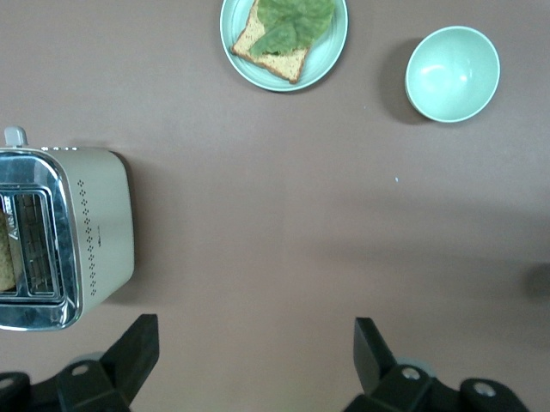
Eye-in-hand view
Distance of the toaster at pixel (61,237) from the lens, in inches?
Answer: 17.0 in
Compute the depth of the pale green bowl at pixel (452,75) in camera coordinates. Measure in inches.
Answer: 20.9 in
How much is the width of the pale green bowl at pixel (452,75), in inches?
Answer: 5.5 in
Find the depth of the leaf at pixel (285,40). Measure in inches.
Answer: 19.7 in
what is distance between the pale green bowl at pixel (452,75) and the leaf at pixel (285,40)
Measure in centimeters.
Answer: 27.4 cm
